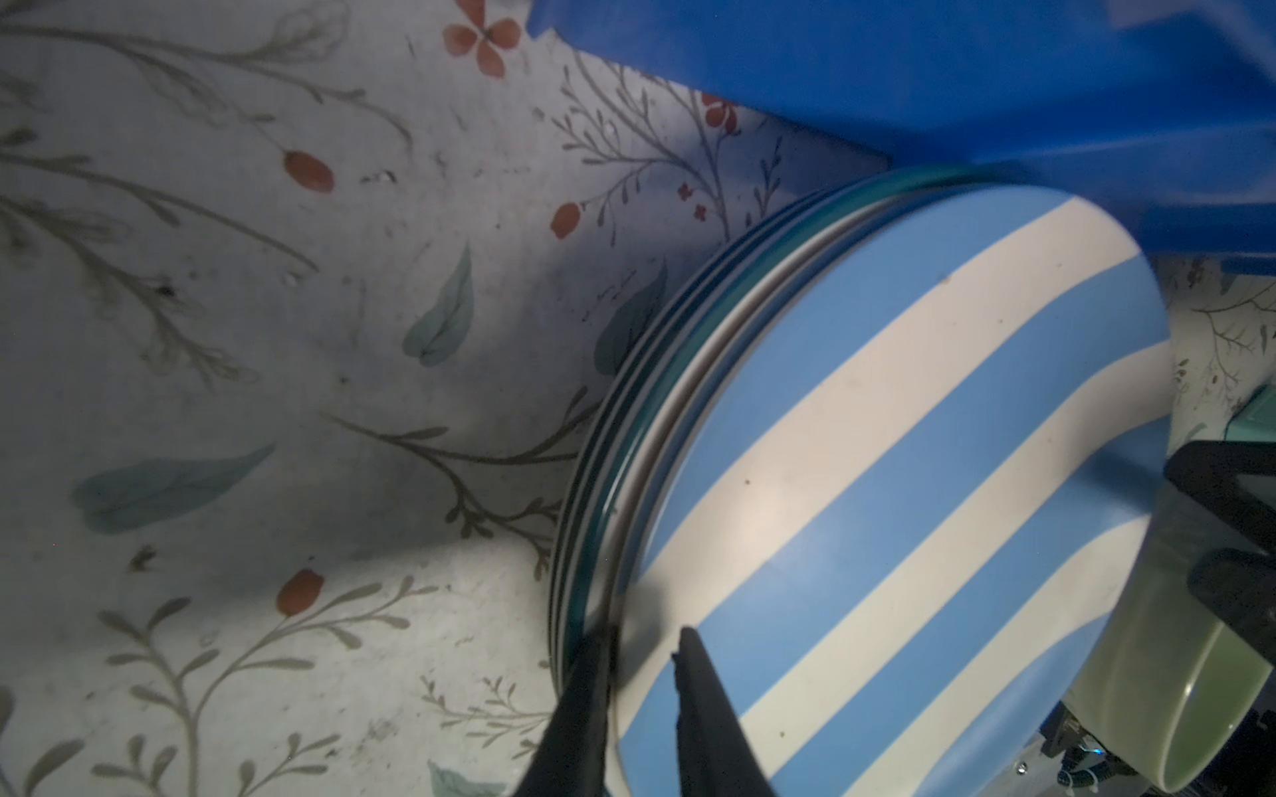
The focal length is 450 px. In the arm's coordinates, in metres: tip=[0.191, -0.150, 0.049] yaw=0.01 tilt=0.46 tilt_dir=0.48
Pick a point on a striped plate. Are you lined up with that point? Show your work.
Striped plate: at (898, 483)
Going straight down, the gripper lands at: (633, 655)
Offset right in the image ≈ 0.078 m
Offset up in the image ≈ 0.022 m
Image right, in the arm's axes = (cos(yaw), sin(yaw)) = (cos(0.01), sin(0.01)) = (1.000, 0.010)
Image up, in the arm's axes = (-sin(yaw), cos(yaw)) = (-0.010, 1.000)
Move = offset right * image right + offset up * image up = 0.078 * (1.000, 0.010) + 0.022 * (-0.010, 1.000) = (0.078, 0.023) m
Target = tip + move = (0.191, -0.150) + (0.078, 0.023) = (0.269, -0.127) m
Length of the move = sqrt(0.078^2 + 0.023^2) = 0.081 m
Lined up (within 0.02 m)? 0.081 >= 0.02, so no
